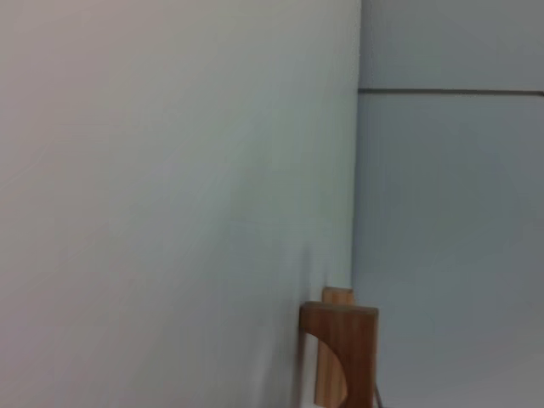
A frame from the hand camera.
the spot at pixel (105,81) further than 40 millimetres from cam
Yes
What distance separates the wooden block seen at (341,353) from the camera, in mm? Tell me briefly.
The wooden block seen at (341,353) sits about 194 millimetres away.
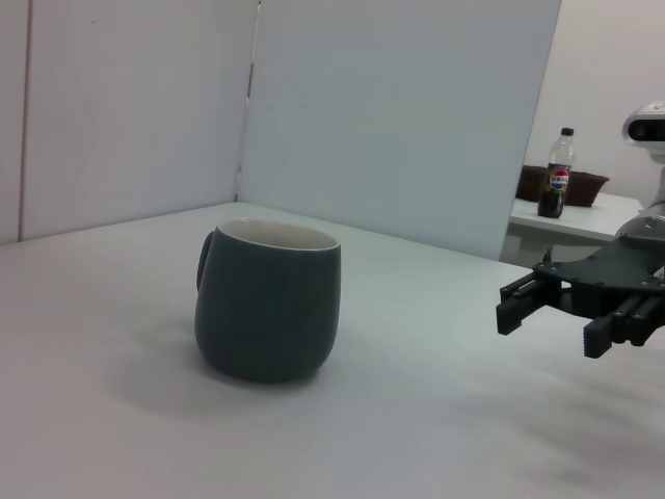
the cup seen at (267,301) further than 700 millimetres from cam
No
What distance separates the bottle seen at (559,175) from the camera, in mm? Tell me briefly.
The bottle seen at (559,175) sits about 1671 millimetres away.
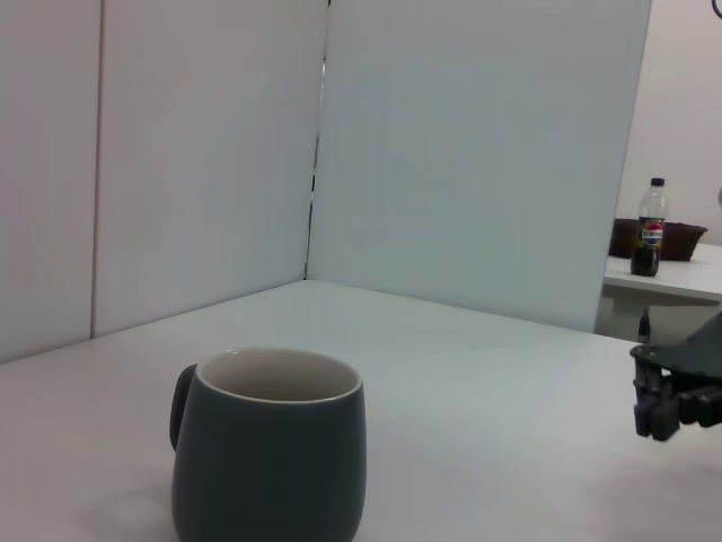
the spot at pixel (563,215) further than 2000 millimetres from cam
No
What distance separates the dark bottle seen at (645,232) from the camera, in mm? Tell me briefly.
The dark bottle seen at (645,232) sits about 1666 millimetres away.
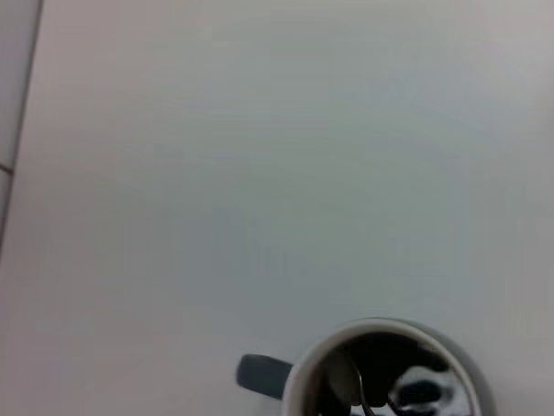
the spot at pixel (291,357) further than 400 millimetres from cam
No
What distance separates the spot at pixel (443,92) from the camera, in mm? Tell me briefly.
The spot at pixel (443,92) sits about 356 millimetres away.
